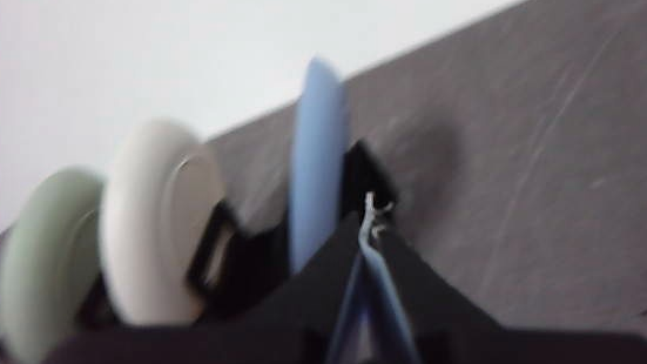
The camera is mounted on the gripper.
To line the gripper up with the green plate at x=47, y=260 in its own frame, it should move 272 mm to the left and 200 mm down.
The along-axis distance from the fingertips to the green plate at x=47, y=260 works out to 266 mm.
